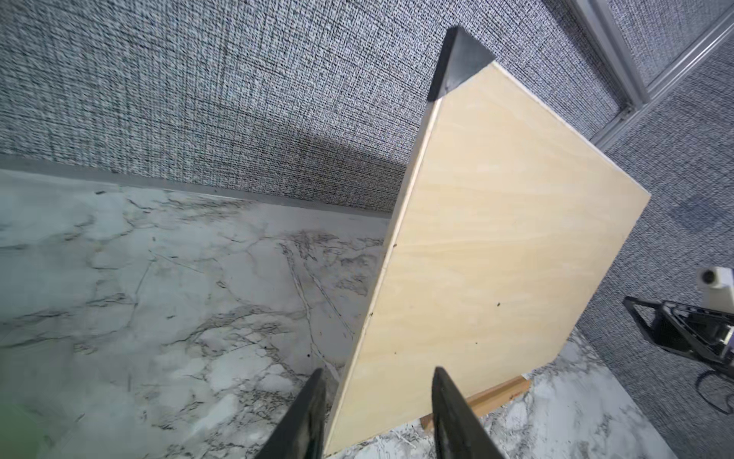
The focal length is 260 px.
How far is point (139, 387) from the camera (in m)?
0.22
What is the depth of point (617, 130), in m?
0.69
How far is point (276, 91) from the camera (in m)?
0.37
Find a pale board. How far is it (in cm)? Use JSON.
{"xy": [518, 209], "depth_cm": 21.3}
